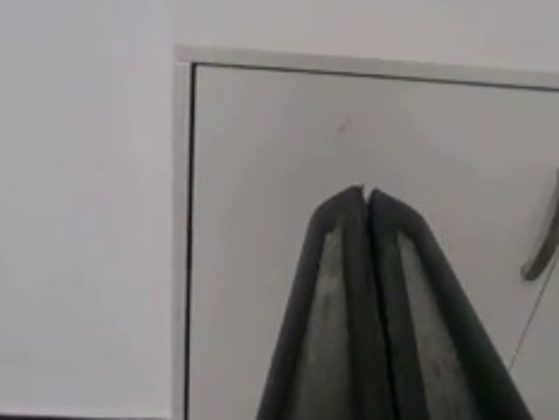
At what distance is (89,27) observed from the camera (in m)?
0.573

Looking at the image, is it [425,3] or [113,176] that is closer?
[425,3]

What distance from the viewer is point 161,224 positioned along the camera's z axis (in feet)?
2.237

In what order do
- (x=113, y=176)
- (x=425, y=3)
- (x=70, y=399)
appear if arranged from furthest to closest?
1. (x=70, y=399)
2. (x=113, y=176)
3. (x=425, y=3)

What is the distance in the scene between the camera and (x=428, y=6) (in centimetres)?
39.2

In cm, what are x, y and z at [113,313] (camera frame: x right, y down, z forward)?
(-15.8, 9.9, 74.7)

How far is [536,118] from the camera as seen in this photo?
1.192ft

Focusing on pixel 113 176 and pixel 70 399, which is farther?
pixel 70 399

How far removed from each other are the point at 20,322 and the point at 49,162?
0.194 metres

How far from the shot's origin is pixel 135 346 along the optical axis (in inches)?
30.61

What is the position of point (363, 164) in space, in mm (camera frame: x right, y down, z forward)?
(39, -21, 370)

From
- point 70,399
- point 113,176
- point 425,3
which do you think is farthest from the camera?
point 70,399

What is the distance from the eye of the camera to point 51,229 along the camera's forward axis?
2.237ft

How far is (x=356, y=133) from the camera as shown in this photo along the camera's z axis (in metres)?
0.358

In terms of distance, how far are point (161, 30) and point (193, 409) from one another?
272 mm

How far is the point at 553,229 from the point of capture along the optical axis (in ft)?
1.301

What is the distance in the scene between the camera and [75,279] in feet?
2.356

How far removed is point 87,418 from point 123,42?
0.443 m

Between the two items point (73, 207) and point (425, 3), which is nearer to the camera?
point (425, 3)

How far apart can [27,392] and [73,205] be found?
0.259 meters

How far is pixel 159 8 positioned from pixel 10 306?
33.5 cm

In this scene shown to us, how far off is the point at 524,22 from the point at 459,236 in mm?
111

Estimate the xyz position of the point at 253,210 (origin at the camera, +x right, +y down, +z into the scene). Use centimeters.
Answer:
(-1.3, 0.0, 38.0)
